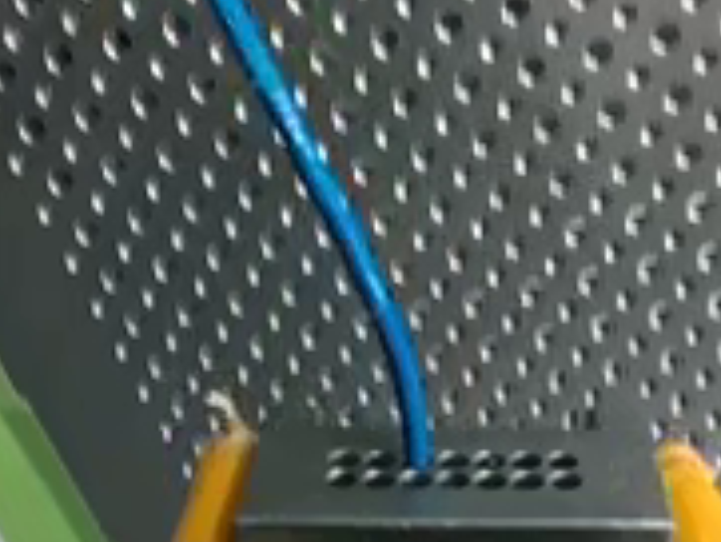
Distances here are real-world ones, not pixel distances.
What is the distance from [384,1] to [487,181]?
6.7cm

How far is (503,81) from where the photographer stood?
364 millimetres

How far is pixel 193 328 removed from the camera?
1.416 feet

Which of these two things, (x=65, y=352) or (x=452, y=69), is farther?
(x=65, y=352)

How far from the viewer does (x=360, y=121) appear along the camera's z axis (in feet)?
1.238

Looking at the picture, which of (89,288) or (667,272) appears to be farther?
(89,288)

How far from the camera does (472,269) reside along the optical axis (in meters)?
0.403

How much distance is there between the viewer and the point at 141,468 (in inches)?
18.64

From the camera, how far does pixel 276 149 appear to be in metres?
0.386

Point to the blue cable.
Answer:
[276, 93]

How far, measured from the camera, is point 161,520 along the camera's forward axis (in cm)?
48.8

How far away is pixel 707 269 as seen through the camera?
1.283ft

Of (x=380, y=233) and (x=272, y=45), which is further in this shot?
(x=380, y=233)

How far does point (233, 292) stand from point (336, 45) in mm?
101

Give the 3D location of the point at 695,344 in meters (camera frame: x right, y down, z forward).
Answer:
(0.116, 0.025, 0.408)

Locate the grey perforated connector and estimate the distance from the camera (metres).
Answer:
(456,524), 0.112 metres

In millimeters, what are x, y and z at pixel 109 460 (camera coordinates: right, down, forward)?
(-97, 74, 473)

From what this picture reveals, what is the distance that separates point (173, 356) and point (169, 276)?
3.4 centimetres

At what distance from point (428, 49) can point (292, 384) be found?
141 mm
